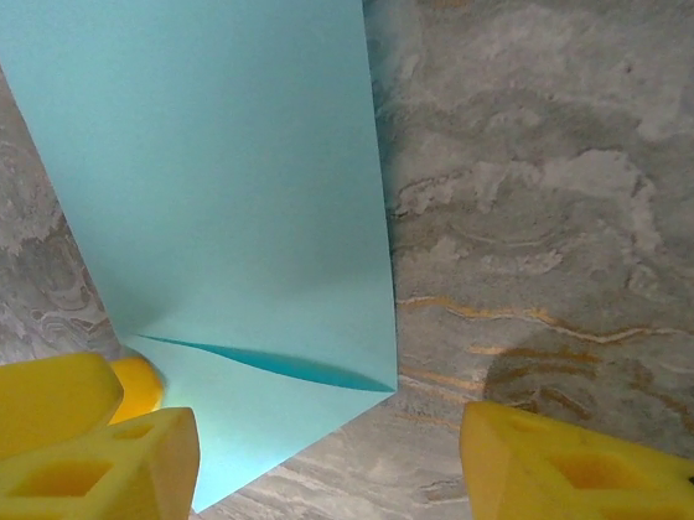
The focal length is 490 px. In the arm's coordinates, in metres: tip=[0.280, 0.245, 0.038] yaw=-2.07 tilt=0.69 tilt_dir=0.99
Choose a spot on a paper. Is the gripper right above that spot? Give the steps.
Paper: pixel (190, 83)
Spot straight below the gripper: (389, 374)
Gap right in the image ≈ -0.051 m
Gap up in the image ≈ 0.061 m
Image right, in the arm's axes = (cos(yaw), sin(yaw)) = (cos(-2.07), sin(-2.07)) = (-0.479, -0.878)
Image up, in the arm's axes = (-sin(yaw), cos(yaw)) = (0.878, -0.479)
Move = gap right × image right + gap up × image up = -0.051 × (-0.479, -0.878) + 0.061 × (0.878, -0.479) = (0.078, 0.016) m
Target = tip + move = (0.280, 0.245) + (0.078, 0.016) = (0.358, 0.261) m
Length of the move = √(0.078² + 0.016²) = 0.080 m
Lined up (within 0.02 m)? 0.080 ≥ 0.02, so no
